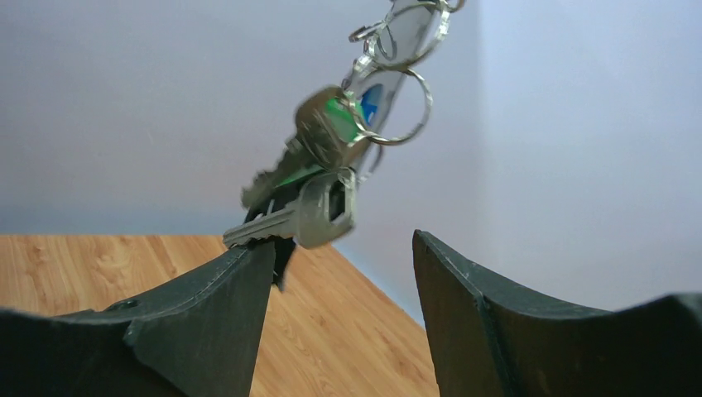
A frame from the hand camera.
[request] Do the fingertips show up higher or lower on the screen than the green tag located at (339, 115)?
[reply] lower
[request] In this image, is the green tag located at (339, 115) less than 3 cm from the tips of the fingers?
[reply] no
